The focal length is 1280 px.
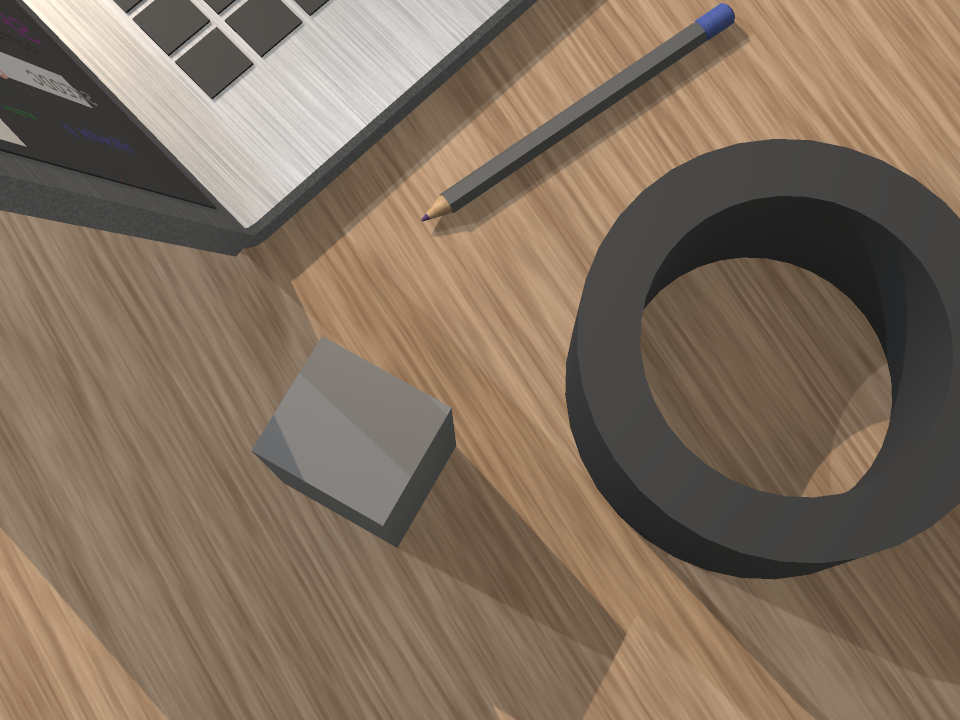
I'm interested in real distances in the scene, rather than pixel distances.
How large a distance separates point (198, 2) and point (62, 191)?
0.422 feet

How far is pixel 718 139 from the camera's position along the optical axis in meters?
0.38

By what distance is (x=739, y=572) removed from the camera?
0.33 meters

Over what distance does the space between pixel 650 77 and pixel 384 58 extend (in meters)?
0.08

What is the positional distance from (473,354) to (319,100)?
8.5cm

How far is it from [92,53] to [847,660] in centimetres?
27.1

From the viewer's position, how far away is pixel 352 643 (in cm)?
34.0

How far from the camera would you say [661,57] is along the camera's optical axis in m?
0.38

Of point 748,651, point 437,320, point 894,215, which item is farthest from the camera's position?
point 437,320

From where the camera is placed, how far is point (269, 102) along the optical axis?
0.36 m

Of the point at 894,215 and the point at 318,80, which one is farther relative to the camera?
the point at 318,80

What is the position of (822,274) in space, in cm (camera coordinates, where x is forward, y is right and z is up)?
(36.3, 9.7, 2.4)

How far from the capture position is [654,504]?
30.2cm

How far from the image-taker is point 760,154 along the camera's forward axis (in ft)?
1.06

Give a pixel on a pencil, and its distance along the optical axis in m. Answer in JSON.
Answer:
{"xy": [582, 111], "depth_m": 0.371}

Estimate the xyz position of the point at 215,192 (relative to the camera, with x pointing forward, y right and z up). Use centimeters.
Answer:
(35.8, -7.4, 4.7)

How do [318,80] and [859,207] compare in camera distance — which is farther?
[318,80]

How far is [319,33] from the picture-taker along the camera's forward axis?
37.0 cm
